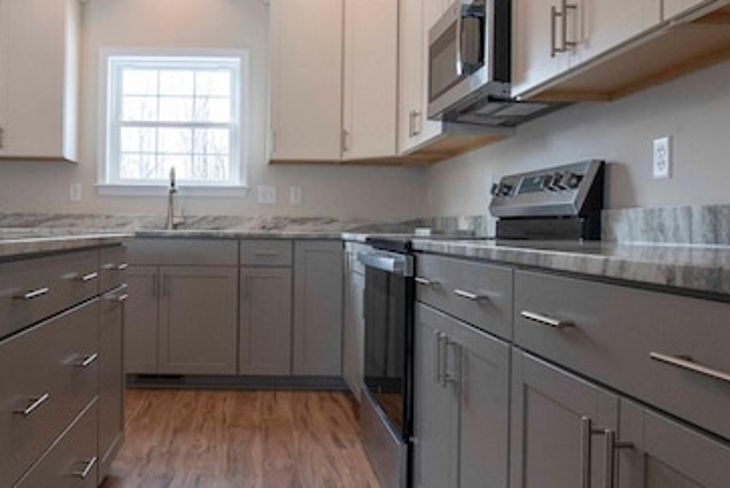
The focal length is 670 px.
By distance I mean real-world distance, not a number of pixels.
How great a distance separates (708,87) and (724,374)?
1.22m

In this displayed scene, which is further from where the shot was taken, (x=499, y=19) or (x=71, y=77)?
(x=71, y=77)

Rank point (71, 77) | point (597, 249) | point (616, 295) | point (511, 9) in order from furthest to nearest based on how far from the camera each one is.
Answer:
point (71, 77) > point (511, 9) > point (597, 249) > point (616, 295)

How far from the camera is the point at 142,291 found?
12.1 feet

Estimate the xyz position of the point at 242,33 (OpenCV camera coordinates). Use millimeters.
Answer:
(-816, -1401, 4323)

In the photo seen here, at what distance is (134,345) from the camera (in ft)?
12.1

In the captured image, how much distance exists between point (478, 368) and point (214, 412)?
208 centimetres

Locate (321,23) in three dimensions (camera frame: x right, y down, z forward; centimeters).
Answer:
(-27, -135, 404)

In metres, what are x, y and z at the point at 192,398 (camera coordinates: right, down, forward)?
(-0.96, 0.85, 3.61)

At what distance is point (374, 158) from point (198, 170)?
1.23 metres

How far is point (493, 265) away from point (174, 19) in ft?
11.4

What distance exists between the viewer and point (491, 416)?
1.54m

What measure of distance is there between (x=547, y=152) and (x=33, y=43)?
119 inches

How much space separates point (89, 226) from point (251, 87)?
1406 millimetres

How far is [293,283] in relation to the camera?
3847 millimetres

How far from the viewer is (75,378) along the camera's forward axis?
5.91 ft

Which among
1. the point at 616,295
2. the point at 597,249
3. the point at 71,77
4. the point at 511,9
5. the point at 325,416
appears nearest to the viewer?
the point at 616,295

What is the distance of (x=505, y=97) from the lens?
2.36 m

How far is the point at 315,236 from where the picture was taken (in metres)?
3.87

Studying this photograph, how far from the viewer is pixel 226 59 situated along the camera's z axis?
14.2 feet

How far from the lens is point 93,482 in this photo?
2.06 metres

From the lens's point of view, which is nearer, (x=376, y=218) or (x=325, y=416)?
(x=325, y=416)

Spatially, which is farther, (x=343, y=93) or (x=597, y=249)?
(x=343, y=93)
